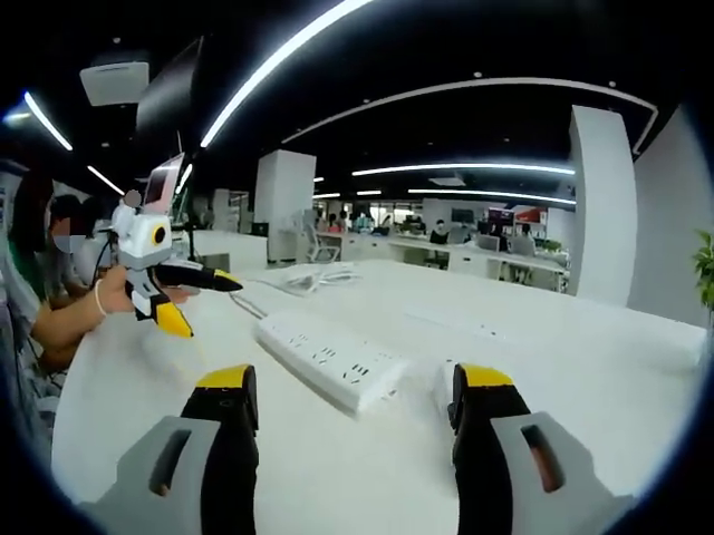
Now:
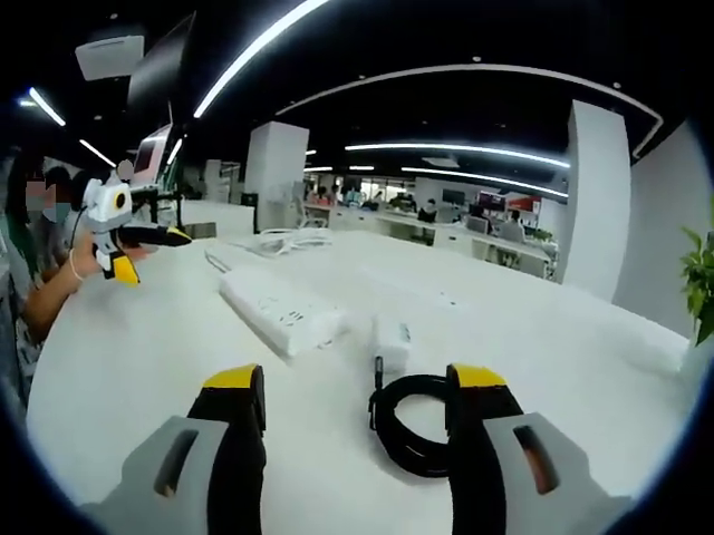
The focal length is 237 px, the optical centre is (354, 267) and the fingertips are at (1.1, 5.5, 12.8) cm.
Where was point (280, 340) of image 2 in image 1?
[346, 397]
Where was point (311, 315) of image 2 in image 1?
[376, 368]
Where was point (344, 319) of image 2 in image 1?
[408, 369]
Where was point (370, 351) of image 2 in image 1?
[436, 397]
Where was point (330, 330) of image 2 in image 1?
[395, 380]
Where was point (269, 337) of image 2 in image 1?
[330, 393]
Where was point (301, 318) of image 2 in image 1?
[366, 372]
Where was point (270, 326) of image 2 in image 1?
[331, 382]
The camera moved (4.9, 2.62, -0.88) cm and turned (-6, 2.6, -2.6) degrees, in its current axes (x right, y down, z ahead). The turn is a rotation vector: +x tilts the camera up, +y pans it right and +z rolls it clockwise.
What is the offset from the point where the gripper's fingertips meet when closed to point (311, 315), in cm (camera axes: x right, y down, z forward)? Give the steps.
In image 1: (376, 368)
Lens distortion: small
Corrected for the turn = (376, 368) rotated by (6, -2.6, 2.6) degrees = (361, 340)
Parallax in x = 361 - 311 = 50 px
Pixels from centre = 361 - 354 = 7 px
Depth = (focal length * move right - pixels from centre * move ahead) / parallax = (237 * 4.9 - 7 * (-0.88)) / 50 = (1161.3 - (-6.16)) / 50 = 1167.46 / 50 = 23.3 cm
Right of the camera: about -4.4 cm
Down from the camera: about 4.9 cm
From the fingertips = (right, down, depth) - fingertips = (-4.4, 4.9, 23.3) - (1.1, 5.5, 12.8) = (-5.5, -0.6, 10.5) cm
If I closed now, would that point be between the fingertips? no
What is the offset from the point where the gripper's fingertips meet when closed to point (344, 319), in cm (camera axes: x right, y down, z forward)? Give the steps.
In image 1: (408, 369)
Lens distortion: small
Corrected for the turn = (408, 369) rotated by (6, -2.6, 2.6) degrees = (391, 342)
Parallax in x = 391 - 344 = 47 px
Pixels from centre = 391 - 354 = 37 px
Depth = (focal length * move right - pixels from centre * move ahead) / parallax = (237 * 4.9 - 37 * (-0.88)) / 47 = (1161.3 - (-32.56)) / 47 = 1193.86 / 47 = 25.4 cm
Right of the camera = (x - centre x) * depth / focal length = (344 - 354) * 25.4 / 237 = -1.1 cm
Down from the camera = (y - centre y) * depth / focal length = (319 - 267) * 25.4 / 237 = 5.6 cm
From the fingertips = (right, down, depth) - fingertips = (-1.1, 5.6, 25.4) - (1.1, 5.5, 12.8) = (-2.2, 0.1, 12.6) cm
If I closed now, would that point be between the fingertips? no
